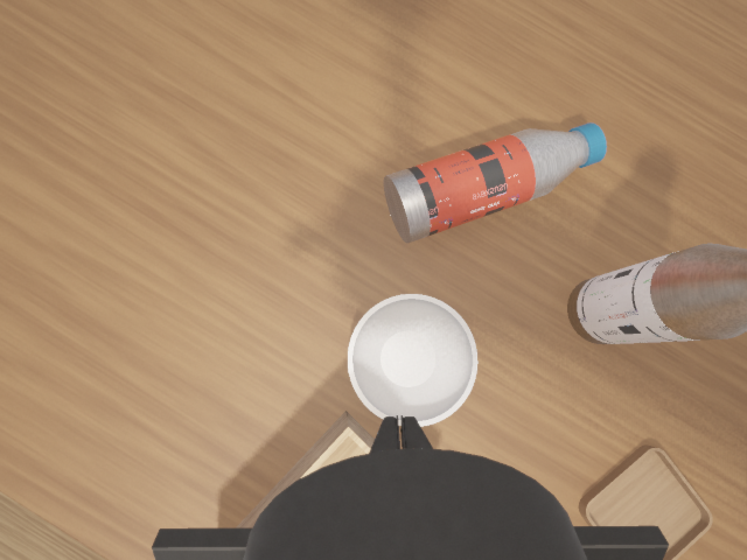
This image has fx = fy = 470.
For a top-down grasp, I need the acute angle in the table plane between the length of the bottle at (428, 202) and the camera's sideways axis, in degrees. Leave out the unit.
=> 21
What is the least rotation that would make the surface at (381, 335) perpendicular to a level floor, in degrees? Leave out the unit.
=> 65
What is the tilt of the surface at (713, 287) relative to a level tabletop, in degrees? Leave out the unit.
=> 69
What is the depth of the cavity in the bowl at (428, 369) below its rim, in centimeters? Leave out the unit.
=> 2.3
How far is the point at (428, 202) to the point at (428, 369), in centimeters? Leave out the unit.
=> 11.9
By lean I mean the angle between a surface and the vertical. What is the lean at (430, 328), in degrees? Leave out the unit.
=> 63
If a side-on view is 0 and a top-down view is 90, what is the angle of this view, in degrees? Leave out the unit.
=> 80
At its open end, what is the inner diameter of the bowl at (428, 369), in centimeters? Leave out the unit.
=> 8.2
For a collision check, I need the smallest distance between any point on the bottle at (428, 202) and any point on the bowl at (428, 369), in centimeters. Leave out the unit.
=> 3.6
